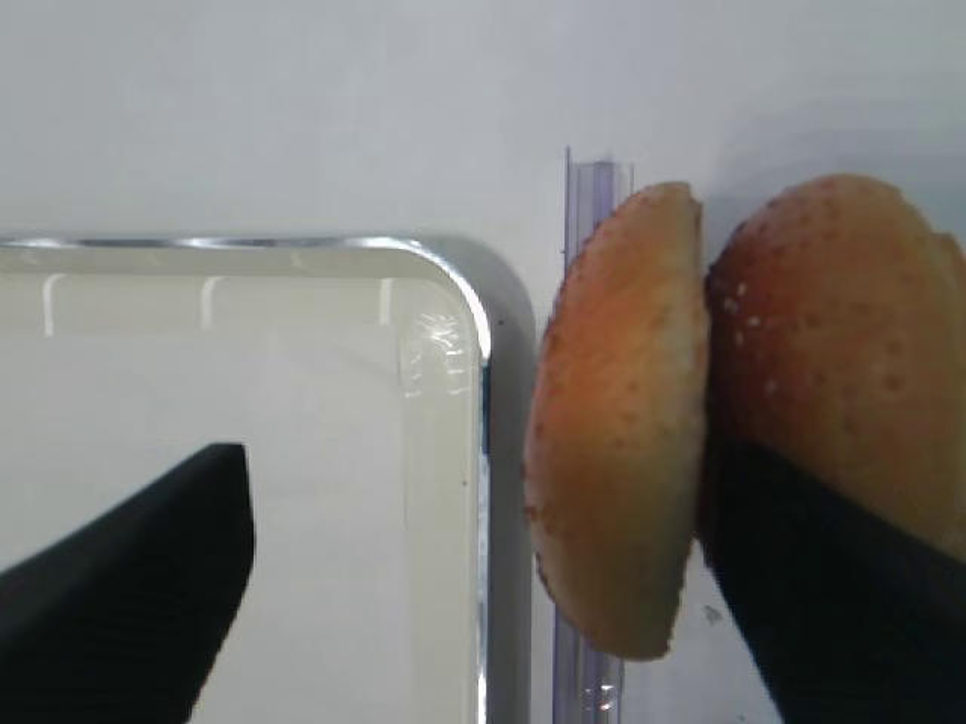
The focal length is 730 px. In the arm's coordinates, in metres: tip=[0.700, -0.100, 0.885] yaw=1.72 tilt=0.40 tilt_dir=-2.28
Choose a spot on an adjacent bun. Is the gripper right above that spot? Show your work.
Adjacent bun: at (615, 430)
Going straight down, the gripper lands at: (504, 469)
Offset right in the picture ~ 0.022 m
Offset up in the picture ~ 0.012 m
Picture right, in the arm's axes = (cos(yaw), sin(yaw)) = (cos(1.72), sin(1.72)) = (-0.149, 0.989)
Picture up, in the arm's axes = (-sin(yaw), cos(yaw)) = (-0.989, -0.149)
Move = offset right * picture right + offset up * picture up = 0.022 * (-0.149, 0.989) + 0.012 * (-0.989, -0.149) = (-0.015, 0.020) m
Goal = tip + move = (0.700, -0.100) + (-0.015, 0.020) = (0.685, -0.080) m
Length of the move = sqrt((-0.015)**2 + 0.020**2) = 0.025 m
Lined up (within 0.02 m)? 0.025 >= 0.02, so no
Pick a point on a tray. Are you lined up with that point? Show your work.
Tray: at (153, 347)
Going straight down, the gripper lands at: (504, 469)
Offset right in the picture ~ -0.136 m
Offset up in the picture ~ 0.012 m
Picture right, in the arm's axes = (cos(yaw), sin(yaw)) = (cos(1.72), sin(1.72)) = (-0.149, 0.989)
Picture up, in the arm's axes = (-sin(yaw), cos(yaw)) = (-0.989, -0.149)
Move = offset right * picture right + offset up * picture up = -0.136 * (-0.149, 0.989) + 0.012 * (-0.989, -0.149) = (0.008, -0.136) m
Goal = tip + move = (0.700, -0.100) + (0.008, -0.136) = (0.708, -0.236) m
Length of the move = sqrt(0.008**2 + (-0.136)**2) = 0.136 m
Lined up (within 0.02 m)? 0.136 >= 0.02, so no
